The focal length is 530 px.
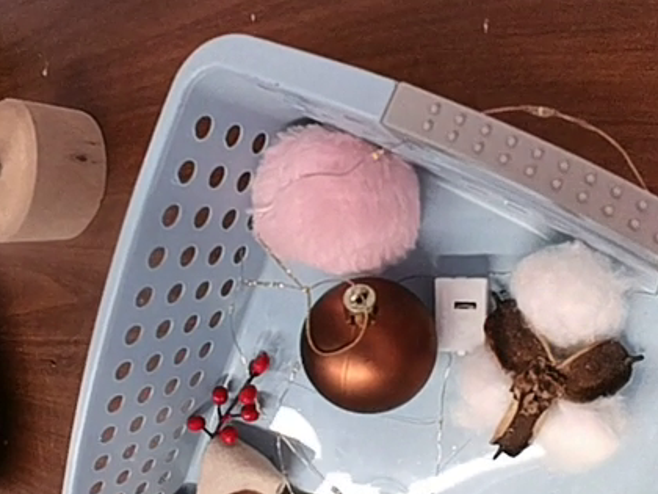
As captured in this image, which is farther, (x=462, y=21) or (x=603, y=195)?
(x=462, y=21)

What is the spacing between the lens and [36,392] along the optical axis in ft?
1.01

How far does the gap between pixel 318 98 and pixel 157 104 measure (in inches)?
6.11

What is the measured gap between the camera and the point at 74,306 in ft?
0.94

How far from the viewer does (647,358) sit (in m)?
0.16

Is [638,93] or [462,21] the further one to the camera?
[462,21]

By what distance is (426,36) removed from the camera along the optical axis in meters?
0.20

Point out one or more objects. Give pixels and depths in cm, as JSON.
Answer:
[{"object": "stump", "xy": [35, 171], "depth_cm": 23.0}, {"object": "cotton boll", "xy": [547, 359], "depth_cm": 16.3}, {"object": "white box", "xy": [464, 300], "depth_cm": 18.3}, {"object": "brown bauble", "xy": [370, 345], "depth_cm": 16.4}, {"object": "pink pompom", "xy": [336, 198], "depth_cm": 16.7}]

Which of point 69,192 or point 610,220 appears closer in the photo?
point 610,220

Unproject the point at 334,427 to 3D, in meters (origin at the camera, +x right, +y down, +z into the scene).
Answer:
(0.002, 0.076, 0.217)

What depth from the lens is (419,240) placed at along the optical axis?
19.8 centimetres

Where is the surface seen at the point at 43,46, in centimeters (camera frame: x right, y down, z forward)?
(-18.6, -13.3, 29.7)

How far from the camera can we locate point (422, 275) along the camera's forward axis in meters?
0.20

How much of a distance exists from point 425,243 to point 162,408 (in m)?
0.13

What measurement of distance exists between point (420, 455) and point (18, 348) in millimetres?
274

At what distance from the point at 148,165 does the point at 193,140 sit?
0.02m

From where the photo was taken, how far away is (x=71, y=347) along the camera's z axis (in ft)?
0.95

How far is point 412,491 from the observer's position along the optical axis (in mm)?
203
